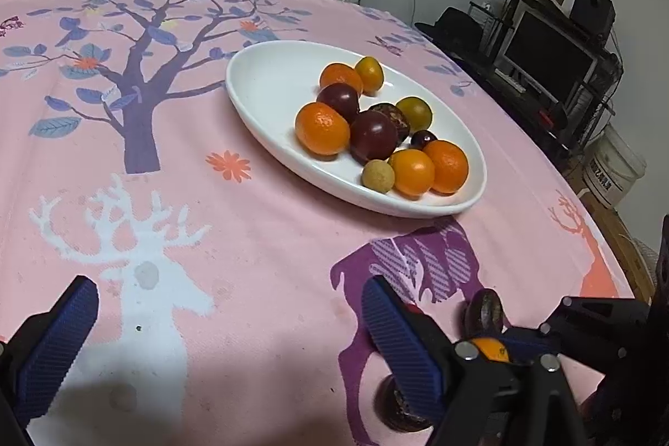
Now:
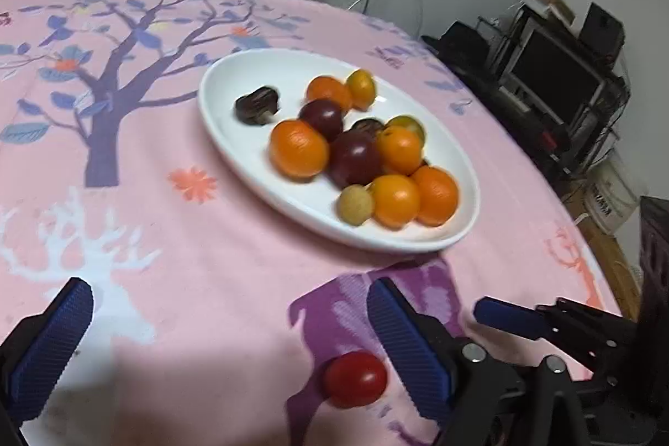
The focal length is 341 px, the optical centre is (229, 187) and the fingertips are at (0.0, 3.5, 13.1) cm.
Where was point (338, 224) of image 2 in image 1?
[367, 193]
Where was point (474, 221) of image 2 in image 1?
[483, 189]
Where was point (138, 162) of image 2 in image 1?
[175, 147]
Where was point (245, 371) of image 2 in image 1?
[299, 331]
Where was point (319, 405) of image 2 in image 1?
[368, 357]
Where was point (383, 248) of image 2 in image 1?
[407, 212]
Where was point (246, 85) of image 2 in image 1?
[265, 74]
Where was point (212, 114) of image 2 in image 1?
[241, 100]
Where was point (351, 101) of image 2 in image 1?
[362, 86]
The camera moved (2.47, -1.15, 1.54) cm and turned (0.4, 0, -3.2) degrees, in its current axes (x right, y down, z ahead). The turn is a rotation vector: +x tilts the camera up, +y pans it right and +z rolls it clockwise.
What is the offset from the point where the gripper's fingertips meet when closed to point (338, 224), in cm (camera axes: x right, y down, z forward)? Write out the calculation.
Same point in image 1: (367, 193)
Lens distortion: too large to triangulate
Depth by eye ≈ 17.6 cm
Right of the camera ≈ 5.9 cm
Down from the camera ≈ 2.0 cm
From the fingertips = (right, down, depth) − fingertips = (5.9, 2.0, 17.6) − (0.0, 3.5, 13.1) = (5.9, -1.5, 4.5) cm
Between the fingers? no
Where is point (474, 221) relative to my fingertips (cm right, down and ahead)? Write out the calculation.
Same point in image 1: (483, 189)
Lens distortion: too large to triangulate
Depth by eye ≈ 20.6 cm
Right of the camera ≈ 18.4 cm
Down from the camera ≈ 2.5 cm
From the fingertips = (right, down, depth) − fingertips = (18.4, 2.5, 20.6) − (0.0, 3.5, 13.1) = (18.4, -1.0, 7.5) cm
Between the fingers? no
